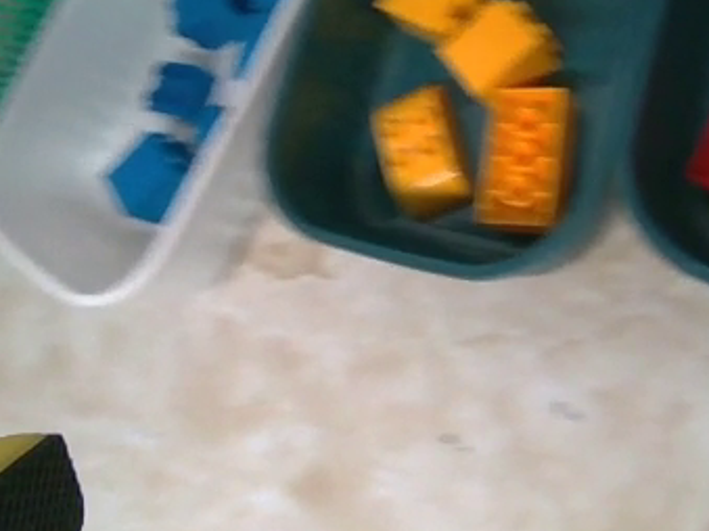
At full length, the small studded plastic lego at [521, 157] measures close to 2.6 inches.
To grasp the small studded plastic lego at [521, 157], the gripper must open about 1.5 inches.
